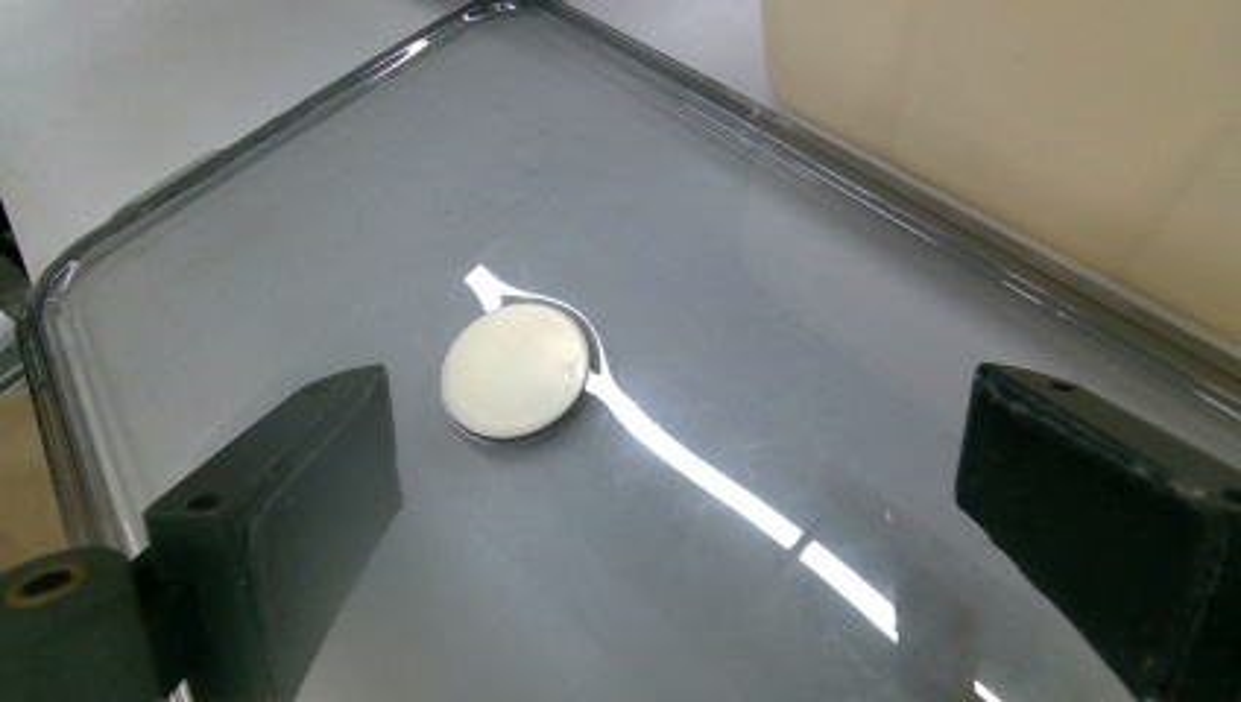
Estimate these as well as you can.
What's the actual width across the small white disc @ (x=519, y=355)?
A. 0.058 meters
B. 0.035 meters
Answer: B. 0.035 meters
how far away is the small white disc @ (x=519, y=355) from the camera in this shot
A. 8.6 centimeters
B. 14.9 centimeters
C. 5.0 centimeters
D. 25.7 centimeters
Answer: B. 14.9 centimeters
